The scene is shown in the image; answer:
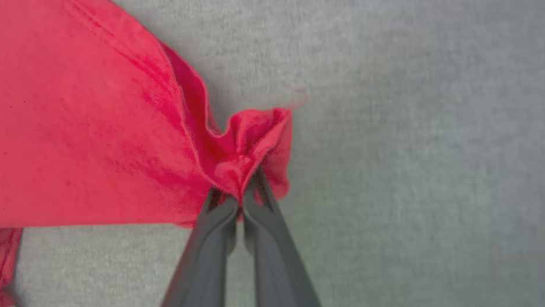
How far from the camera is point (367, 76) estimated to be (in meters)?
0.121

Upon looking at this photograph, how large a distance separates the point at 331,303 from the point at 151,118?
0.359 ft

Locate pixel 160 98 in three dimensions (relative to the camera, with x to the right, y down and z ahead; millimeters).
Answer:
(-48, -24, 118)

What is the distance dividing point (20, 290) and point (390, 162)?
18.7cm

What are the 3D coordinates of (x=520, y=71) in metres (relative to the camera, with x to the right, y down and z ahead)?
(0.097, -0.032, 0.120)

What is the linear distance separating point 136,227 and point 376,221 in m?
0.104

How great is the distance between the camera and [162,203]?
0.118 metres

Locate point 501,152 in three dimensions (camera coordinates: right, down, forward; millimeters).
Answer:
(89, 0, 120)

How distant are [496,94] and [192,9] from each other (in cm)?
12.9

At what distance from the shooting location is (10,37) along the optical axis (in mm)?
120

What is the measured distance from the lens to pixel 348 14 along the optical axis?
0.122 meters

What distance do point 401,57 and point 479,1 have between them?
0.039m

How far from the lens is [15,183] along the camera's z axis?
0.392 ft

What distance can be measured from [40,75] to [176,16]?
0.233ft

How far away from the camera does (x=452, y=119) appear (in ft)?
0.394

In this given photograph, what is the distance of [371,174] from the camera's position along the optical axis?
0.121m

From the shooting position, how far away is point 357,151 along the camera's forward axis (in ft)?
0.396

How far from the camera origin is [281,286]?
6.2cm
